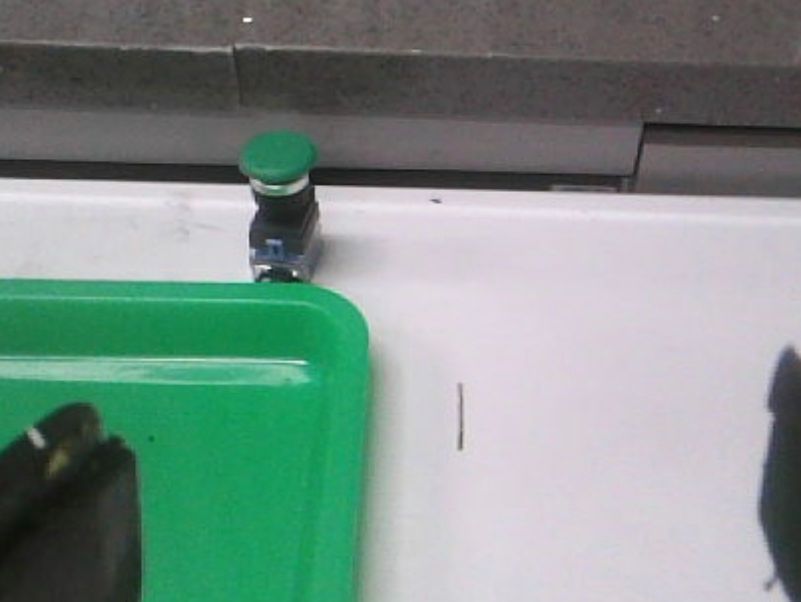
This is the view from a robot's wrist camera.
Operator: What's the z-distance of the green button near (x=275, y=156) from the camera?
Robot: 18.9 inches
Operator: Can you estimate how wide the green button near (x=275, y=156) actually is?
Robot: 1.4 inches
